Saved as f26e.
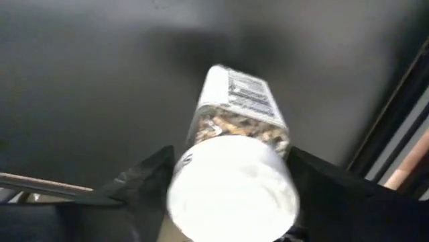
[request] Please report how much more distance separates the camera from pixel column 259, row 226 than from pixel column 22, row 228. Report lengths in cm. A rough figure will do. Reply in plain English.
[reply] by 4 cm
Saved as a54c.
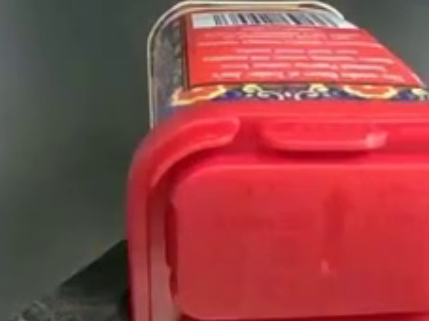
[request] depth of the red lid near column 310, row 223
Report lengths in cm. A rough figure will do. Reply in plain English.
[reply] It's 7 cm away.
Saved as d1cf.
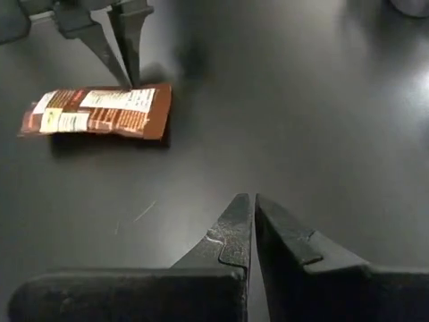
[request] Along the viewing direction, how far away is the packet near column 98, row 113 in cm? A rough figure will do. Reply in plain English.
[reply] Its depth is about 27 cm.
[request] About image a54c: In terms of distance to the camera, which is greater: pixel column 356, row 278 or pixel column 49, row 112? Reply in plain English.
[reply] Pixel column 49, row 112 lies farther out.
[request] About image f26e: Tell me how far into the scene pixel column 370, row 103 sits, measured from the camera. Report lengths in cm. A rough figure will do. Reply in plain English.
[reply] The camera is 17 cm from pixel column 370, row 103.
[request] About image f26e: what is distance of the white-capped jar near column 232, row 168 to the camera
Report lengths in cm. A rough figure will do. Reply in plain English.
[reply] Close to 7 cm.
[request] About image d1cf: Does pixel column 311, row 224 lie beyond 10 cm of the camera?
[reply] yes
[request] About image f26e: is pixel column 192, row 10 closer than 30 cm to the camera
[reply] yes
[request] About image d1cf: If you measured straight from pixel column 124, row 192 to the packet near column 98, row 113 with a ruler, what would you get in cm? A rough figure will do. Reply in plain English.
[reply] Somewhere around 8 cm.
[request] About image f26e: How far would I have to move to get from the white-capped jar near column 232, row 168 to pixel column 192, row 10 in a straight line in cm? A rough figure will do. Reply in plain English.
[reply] About 12 cm, straight-line.
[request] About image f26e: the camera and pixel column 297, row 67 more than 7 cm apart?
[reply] yes
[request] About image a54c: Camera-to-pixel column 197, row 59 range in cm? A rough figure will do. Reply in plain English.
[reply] Depth: 9 cm.
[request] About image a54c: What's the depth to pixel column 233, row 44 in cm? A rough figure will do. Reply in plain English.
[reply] Estimated at 10 cm.
